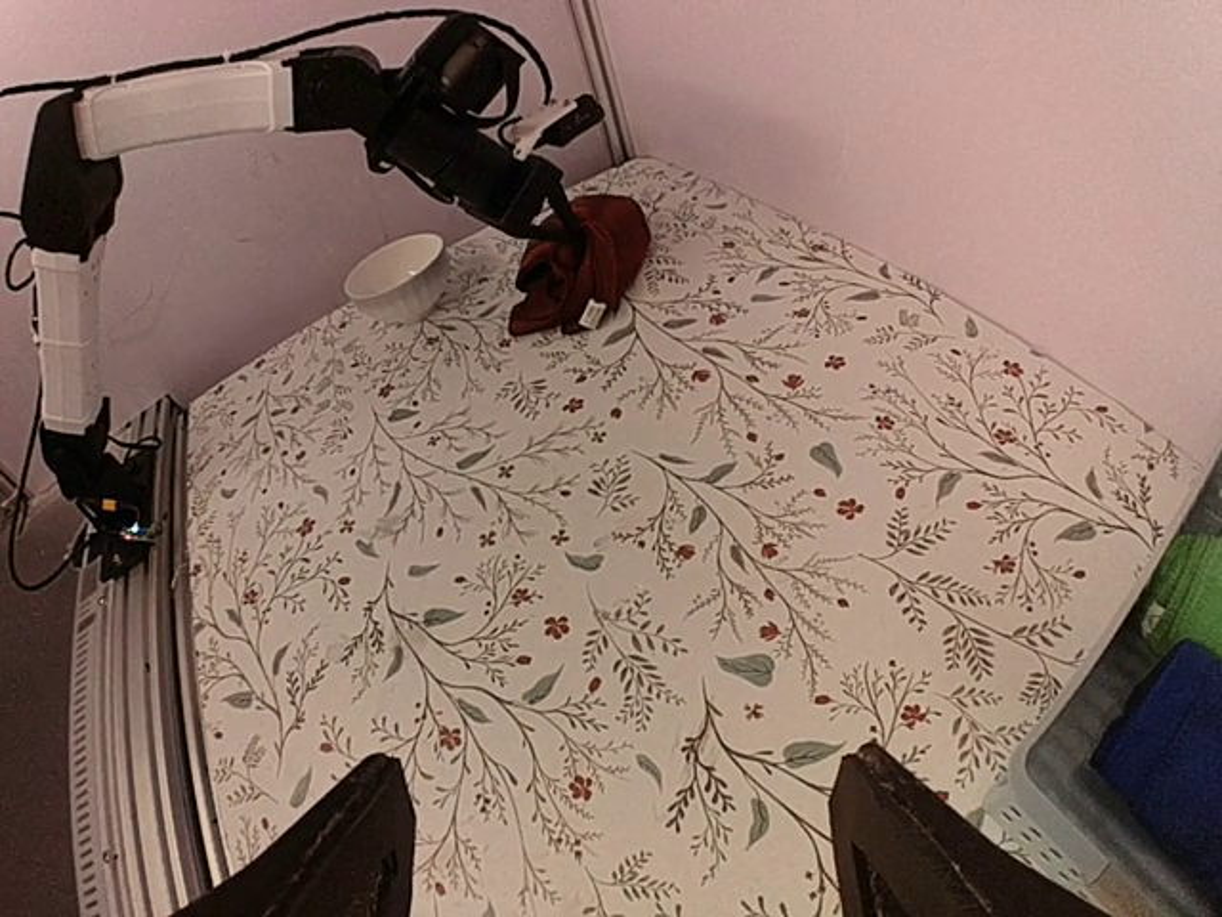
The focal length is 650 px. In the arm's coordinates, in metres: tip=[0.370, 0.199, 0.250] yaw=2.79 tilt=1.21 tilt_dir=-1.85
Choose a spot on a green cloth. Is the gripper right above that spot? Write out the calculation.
Green cloth: at (1173, 583)
Spot straight below the gripper: (725, 894)
Offset right in the image ≈ 0.259 m
Offset up in the image ≈ 0.093 m
Image right, in the arm's axes = (cos(yaw), sin(yaw)) = (cos(2.79), sin(2.79)) = (-0.939, 0.344)
Image up, in the arm's axes = (-sin(yaw), cos(yaw)) = (-0.344, -0.939)
Move = offset right × image right + offset up × image up = 0.259 × (-0.939, 0.344) + 0.093 × (-0.344, -0.939) = (-0.275, 0.002) m
Goal = tip + move = (0.370, 0.199) + (-0.275, 0.002) = (0.095, 0.201) m
Length of the move = √((-0.275)² + 0.002²) = 0.275 m
Lined up (within 0.02 m)? 0.275 ≥ 0.02, so no
